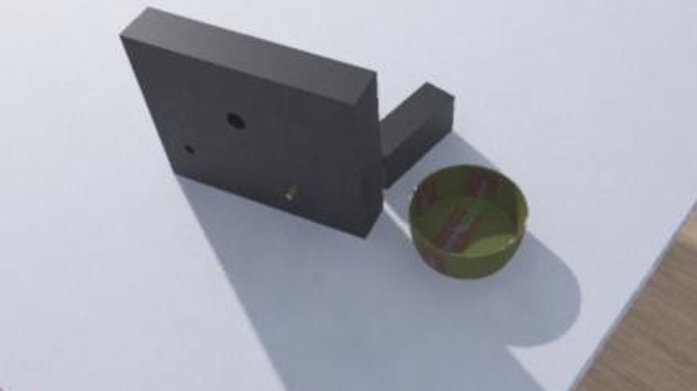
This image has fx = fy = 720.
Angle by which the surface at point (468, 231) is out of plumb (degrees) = 90
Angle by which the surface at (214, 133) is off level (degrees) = 90
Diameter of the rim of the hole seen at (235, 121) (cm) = 1.7
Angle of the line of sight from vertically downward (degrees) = 41
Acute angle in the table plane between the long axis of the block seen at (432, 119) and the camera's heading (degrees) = 46
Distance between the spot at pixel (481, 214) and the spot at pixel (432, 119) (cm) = 10.4
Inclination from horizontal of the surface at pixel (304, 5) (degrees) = 0
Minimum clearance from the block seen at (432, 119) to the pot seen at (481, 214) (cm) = 4.0
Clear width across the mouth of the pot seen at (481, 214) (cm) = 10.0
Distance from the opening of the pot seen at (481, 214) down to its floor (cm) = 3.8
